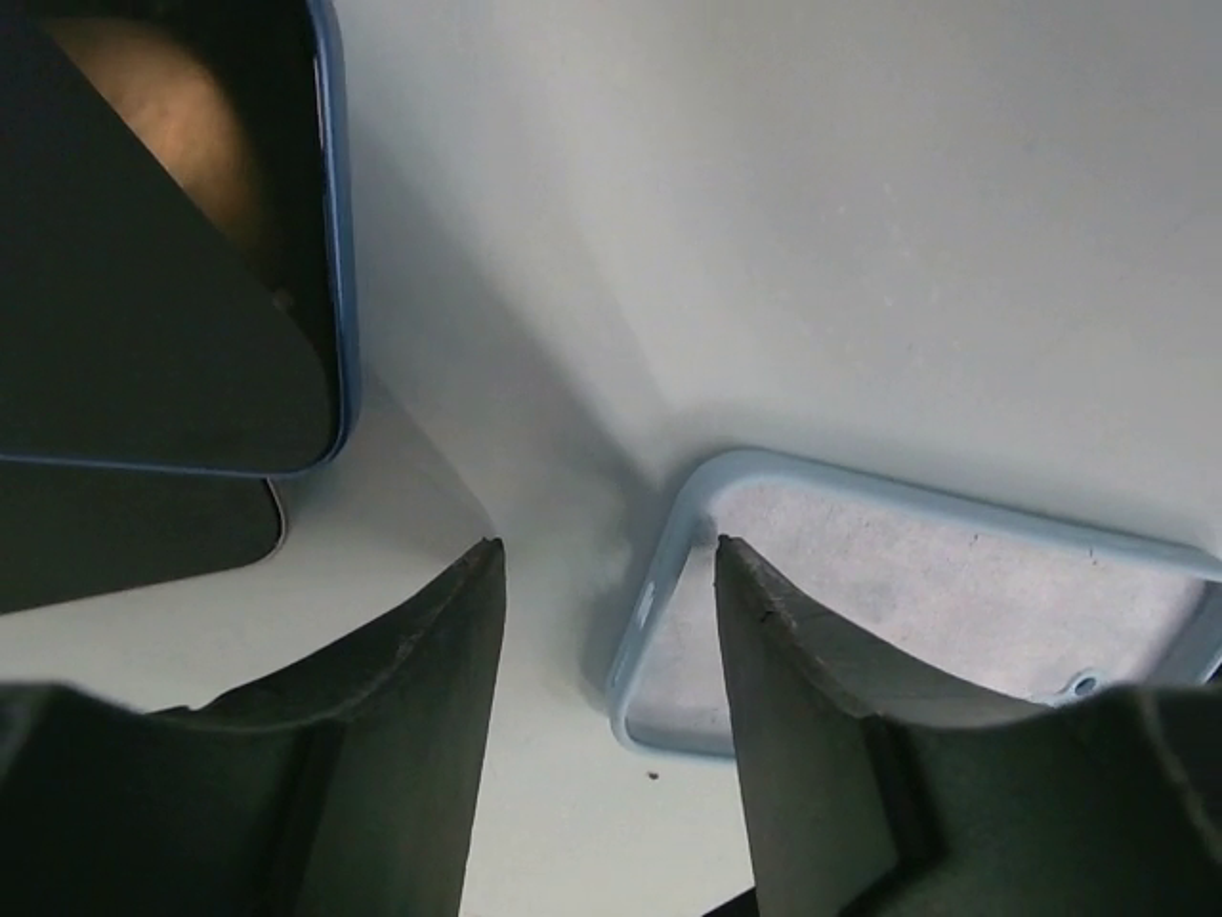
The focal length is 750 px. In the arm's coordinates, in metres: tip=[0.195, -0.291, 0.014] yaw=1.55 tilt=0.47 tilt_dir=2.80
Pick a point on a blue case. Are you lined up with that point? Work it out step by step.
Blue case: at (917, 593)
Going straight down, the gripper lands at: (604, 539)
Error right in the picture ≈ 0.076 m
Error up in the picture ≈ -0.023 m
Picture right, in the arm's axes = (cos(yaw), sin(yaw)) = (cos(1.55), sin(1.55)) = (0.021, 1.000)
Picture up, in the arm's axes = (-sin(yaw), cos(yaw)) = (-1.000, 0.021)
Move = error right × picture right + error up × picture up = 0.076 × (0.021, 1.000) + (-0.023) × (-1.000, 0.021) = (0.025, 0.076) m
Target = tip + move = (0.195, -0.291) + (0.025, 0.076) = (0.220, -0.215) m
Length of the move = √(0.025² + 0.076²) = 0.080 m
Lined up (within 0.02 m)? 0.080 ≥ 0.02, so no
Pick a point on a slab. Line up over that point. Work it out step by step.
Slab: at (172, 249)
Going straight down, the gripper lands at: (604, 539)
Error right in the picture ≈ -0.060 m
Error up in the picture ≈ 0.064 m
Picture right, in the arm's axes = (cos(yaw), sin(yaw)) = (cos(1.55), sin(1.55)) = (0.021, 1.000)
Picture up, in the arm's axes = (-sin(yaw), cos(yaw)) = (-1.000, 0.021)
Move = error right × picture right + error up × picture up = -0.060 × (0.021, 1.000) + 0.064 × (-1.000, 0.021) = (-0.065, -0.059) m
Target = tip + move = (0.195, -0.291) + (-0.065, -0.059) = (0.130, -0.350) m
Length of the move = √((-0.065)² + (-0.059)²) = 0.088 m
Lined up to begin with (within 0.02 m)? 0.088 ≥ 0.02, so no
